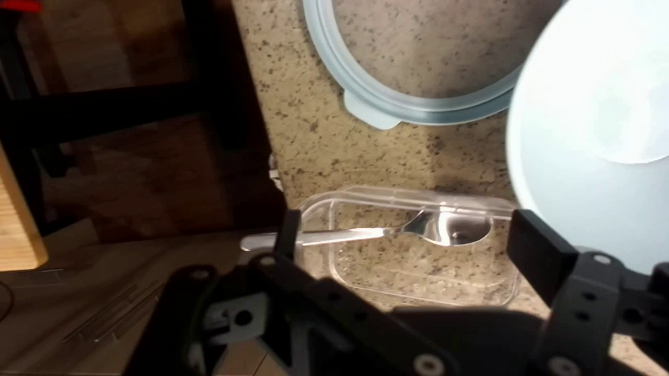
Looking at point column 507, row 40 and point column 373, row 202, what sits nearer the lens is point column 507, row 40.
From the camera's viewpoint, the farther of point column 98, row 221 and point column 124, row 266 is point column 98, row 221.
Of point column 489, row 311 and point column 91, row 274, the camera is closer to point column 489, row 311.
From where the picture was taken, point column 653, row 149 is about 24.2 cm away.
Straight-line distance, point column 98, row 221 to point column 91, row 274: 46.0 cm.
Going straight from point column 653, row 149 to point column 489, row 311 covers 22.3 cm.
